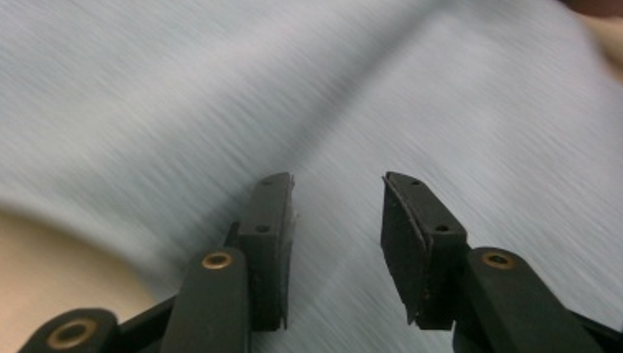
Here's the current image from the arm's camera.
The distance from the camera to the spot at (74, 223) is 9.3 cm.
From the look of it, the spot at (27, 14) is 14.8 cm from the camera.
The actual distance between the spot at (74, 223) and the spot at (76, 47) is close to 9.4 cm.
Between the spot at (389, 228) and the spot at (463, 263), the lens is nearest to the spot at (463, 263).
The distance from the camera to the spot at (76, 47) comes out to 14.8 cm.
